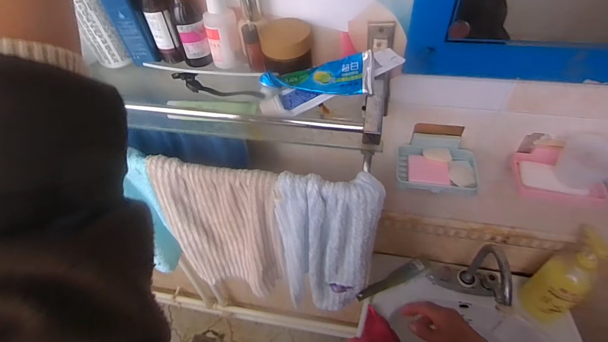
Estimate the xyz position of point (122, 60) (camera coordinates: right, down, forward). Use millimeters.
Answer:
(-281, -171, 509)

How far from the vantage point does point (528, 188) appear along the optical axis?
0.534 meters

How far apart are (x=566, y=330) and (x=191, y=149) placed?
2.800ft

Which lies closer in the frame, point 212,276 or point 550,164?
point 550,164

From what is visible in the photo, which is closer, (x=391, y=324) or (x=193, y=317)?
(x=391, y=324)

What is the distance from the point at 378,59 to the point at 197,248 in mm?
500

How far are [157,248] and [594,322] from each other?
118.7cm

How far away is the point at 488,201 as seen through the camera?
26.37 inches

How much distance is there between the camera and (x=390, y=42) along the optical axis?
0.466 metres

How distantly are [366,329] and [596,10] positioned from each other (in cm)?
119.8

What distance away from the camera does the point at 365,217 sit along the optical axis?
50.8 cm

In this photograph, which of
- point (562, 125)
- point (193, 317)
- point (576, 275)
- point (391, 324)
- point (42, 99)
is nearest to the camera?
point (42, 99)

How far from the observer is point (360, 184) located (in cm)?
49.2

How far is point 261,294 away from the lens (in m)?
0.754

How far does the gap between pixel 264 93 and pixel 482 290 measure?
2.247ft

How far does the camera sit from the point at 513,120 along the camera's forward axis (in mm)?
517

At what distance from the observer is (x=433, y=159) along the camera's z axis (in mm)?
552

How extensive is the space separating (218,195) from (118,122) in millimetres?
377

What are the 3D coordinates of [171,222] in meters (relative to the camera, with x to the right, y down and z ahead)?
(-0.246, 0.097, 0.614)

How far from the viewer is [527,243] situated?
0.717m

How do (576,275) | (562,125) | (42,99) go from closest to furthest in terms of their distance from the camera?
(42,99), (562,125), (576,275)

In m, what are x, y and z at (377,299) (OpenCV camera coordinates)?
(0.178, 0.312, 0.799)
